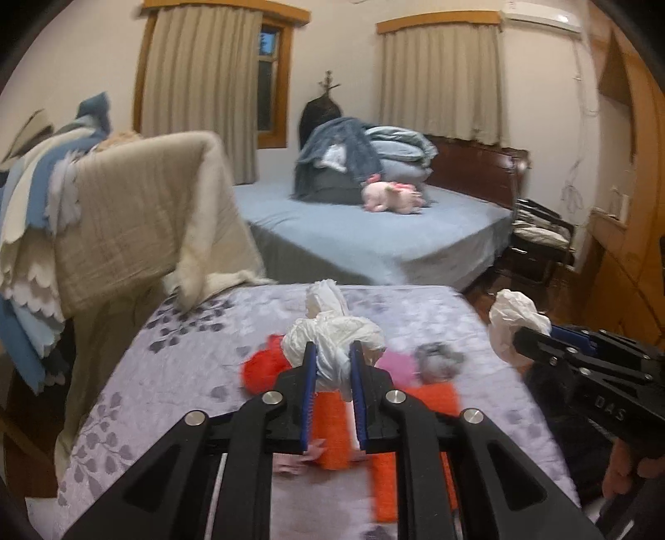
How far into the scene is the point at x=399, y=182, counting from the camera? about 1.338 m
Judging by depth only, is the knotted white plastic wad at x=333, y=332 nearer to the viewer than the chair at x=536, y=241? yep
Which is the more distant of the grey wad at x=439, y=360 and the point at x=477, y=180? the point at x=477, y=180
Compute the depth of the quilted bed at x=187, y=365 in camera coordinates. about 0.285 m
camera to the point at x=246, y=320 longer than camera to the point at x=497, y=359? yep
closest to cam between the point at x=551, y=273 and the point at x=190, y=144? the point at x=190, y=144
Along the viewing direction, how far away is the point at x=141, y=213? about 0.343 m
